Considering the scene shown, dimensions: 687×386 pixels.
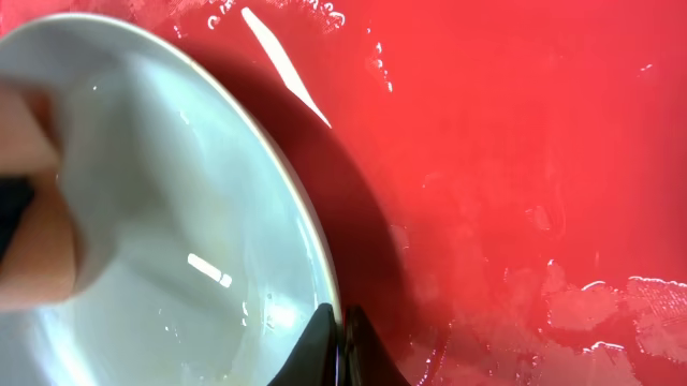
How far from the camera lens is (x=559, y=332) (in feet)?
0.277

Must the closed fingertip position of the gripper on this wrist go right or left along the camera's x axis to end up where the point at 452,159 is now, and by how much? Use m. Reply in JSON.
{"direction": "right", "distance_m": 0.028}

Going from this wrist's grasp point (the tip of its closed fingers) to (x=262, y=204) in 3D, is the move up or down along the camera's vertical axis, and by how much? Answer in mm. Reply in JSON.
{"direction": "up", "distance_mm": 31}

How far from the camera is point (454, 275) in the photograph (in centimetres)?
9.2

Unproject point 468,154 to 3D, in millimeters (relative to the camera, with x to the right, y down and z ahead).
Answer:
(32, -9, 86)

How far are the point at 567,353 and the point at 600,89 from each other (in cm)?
6.3

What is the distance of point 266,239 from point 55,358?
0.396 ft

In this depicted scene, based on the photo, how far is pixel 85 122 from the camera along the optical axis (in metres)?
0.127

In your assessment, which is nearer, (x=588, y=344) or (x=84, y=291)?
(x=588, y=344)

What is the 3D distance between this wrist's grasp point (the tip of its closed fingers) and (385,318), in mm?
15

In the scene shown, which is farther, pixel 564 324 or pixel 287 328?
pixel 287 328

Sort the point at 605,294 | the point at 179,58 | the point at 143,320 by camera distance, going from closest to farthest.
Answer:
the point at 605,294
the point at 179,58
the point at 143,320

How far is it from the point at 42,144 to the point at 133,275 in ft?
0.205

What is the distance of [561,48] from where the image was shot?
76 mm

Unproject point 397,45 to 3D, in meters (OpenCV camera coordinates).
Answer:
(0.015, -0.037, 0.088)

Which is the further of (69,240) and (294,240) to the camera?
(69,240)

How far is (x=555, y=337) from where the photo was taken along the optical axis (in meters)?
0.085

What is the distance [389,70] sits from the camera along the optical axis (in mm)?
90

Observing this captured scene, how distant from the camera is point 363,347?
0.067 meters

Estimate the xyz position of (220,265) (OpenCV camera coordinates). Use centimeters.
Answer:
(-3.9, 2.4, 11.4)

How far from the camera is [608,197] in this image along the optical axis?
0.077 m

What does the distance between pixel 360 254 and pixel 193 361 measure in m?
0.076

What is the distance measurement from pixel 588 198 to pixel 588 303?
25mm

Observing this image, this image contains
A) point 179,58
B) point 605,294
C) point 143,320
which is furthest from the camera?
point 143,320

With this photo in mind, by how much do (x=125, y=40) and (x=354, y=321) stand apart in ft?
0.359

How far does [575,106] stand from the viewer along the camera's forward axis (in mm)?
77

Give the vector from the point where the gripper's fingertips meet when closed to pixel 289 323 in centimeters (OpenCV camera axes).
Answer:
(-1.6, 0.6, 1.3)
